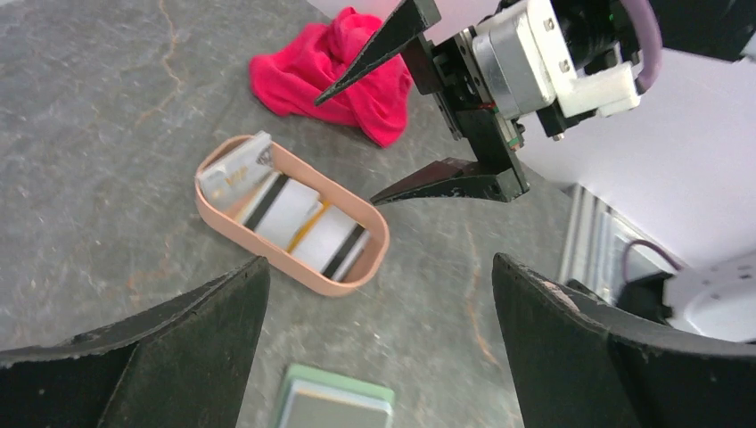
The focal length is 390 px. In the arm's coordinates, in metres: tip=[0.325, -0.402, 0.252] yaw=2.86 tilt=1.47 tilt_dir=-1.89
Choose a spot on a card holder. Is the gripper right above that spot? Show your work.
Card holder: at (292, 167)
Going straight down, the gripper lands at: (281, 376)
Gap right in the image ≈ -0.022 m, after correcting for the viewing angle (in raw pixels, the point is right of the landing spot)
Gap up in the image ≈ 0.202 m
Image right, in the arm's axes = (cos(yaw), sin(yaw)) = (cos(2.86), sin(2.86)) = (-0.961, 0.278)
Image up, in the arm's axes = (-sin(yaw), cos(yaw)) = (-0.278, -0.961)
Move = gap right × image right + gap up × image up = -0.022 × (-0.961, 0.278) + 0.202 × (-0.278, -0.961) = (-0.035, -0.200) m
Goal = tip + move = (0.325, -0.402) + (-0.035, -0.200) = (0.290, -0.602) m
Length of the move = √((-0.035)² + (-0.200)²) = 0.203 m
Lined up (within 0.02 m)? 0.203 ≥ 0.02, so no
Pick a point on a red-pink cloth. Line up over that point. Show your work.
Red-pink cloth: at (292, 73)
Going straight down, the gripper lands at: (281, 376)
Gap right in the image ≈ -0.040 m, after correcting for the viewing angle (in raw pixels, the point is right of the landing spot)
Gap up in the image ≈ 0.348 m
Image right, in the arm's axes = (cos(yaw), sin(yaw)) = (cos(2.86), sin(2.86)) = (-0.961, 0.278)
Image up, in the arm's axes = (-sin(yaw), cos(yaw)) = (-0.278, -0.961)
Move = gap right × image right + gap up × image up = -0.040 × (-0.961, 0.278) + 0.348 × (-0.278, -0.961) = (-0.058, -0.346) m
Goal = tip + move = (0.325, -0.402) + (-0.058, -0.346) = (0.267, -0.748) m
Length of the move = √((-0.058)² + (-0.346)²) = 0.351 m
Lined up to begin with (within 0.02 m)? 0.351 ≥ 0.02, so no
